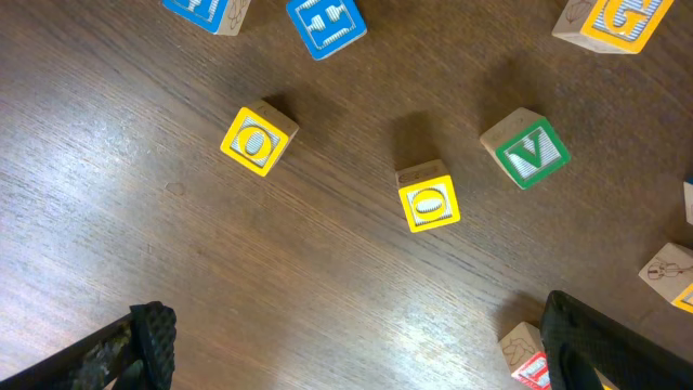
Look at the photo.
Exercise: find the lateral displacement from the fingertips to the cube at (425, 180).
a: left: 45 mm
b: right: 45 mm
b
What distance along the pointing axis separates the jaws from the cube at (425, 180)?
a: 114 mm
b: 54 mm
a
